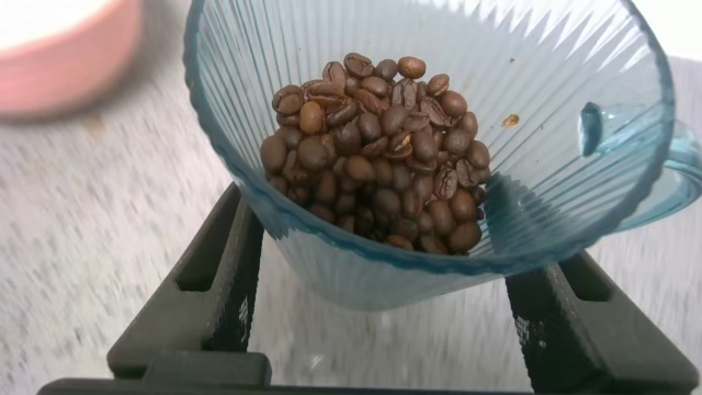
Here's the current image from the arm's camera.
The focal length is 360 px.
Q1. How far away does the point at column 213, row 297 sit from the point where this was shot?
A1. approx. 78 millimeters

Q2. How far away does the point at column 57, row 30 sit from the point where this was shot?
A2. approx. 153 millimeters

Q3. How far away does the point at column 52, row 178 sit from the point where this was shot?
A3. approx. 196 millimeters

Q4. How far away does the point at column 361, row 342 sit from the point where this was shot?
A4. approx. 184 millimeters

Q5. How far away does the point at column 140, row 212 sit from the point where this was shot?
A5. approx. 196 millimeters

